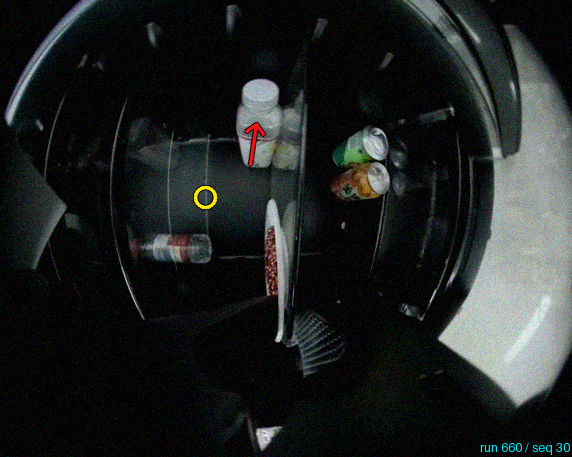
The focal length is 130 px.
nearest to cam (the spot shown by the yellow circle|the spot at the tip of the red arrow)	the spot at the tip of the red arrow
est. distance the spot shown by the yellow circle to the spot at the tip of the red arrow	20.0 cm
